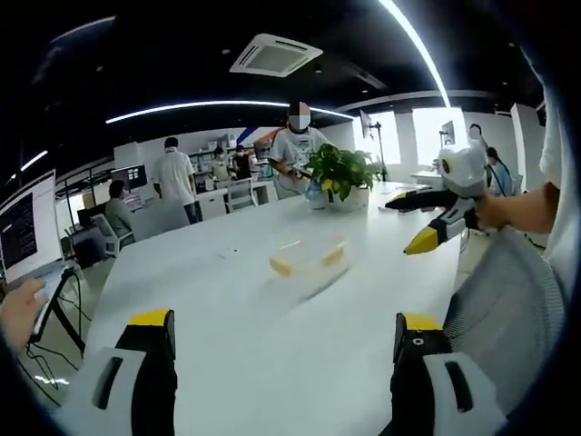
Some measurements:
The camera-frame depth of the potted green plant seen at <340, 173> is 0.81 meters.
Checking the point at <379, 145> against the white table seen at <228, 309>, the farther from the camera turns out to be the point at <379, 145>.
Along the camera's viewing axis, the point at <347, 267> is 0.43 meters out.
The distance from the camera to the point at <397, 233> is 0.56 meters.
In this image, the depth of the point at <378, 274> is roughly 0.38 meters.
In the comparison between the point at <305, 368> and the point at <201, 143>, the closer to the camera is the point at <305, 368>.
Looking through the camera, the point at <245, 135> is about 5.67 meters away.
